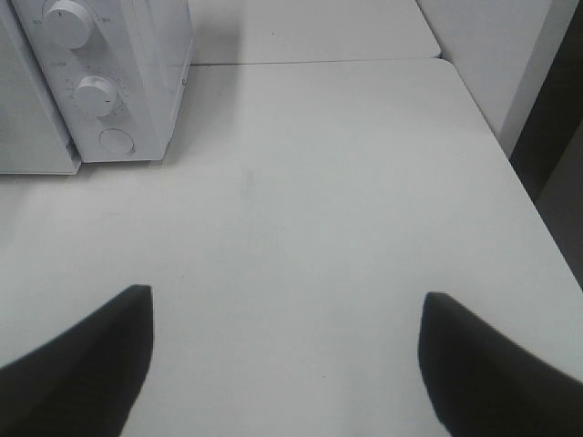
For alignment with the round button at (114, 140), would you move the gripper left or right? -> left
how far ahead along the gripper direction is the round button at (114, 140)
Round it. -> 0.39 m
